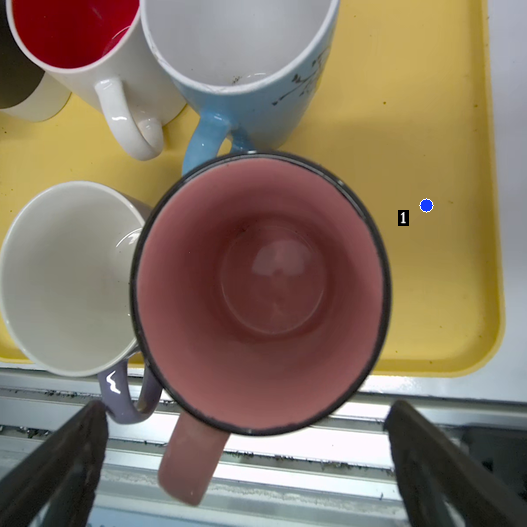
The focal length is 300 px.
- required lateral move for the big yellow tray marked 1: right
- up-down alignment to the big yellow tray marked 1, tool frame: up 0.9 inches
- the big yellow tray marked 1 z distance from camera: 7.8 inches
